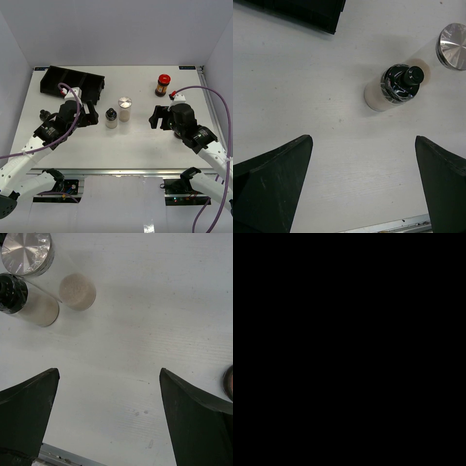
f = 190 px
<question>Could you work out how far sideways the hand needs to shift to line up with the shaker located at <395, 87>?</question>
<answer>4.2 cm right.</answer>
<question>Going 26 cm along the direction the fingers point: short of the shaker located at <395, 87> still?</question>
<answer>No.</answer>
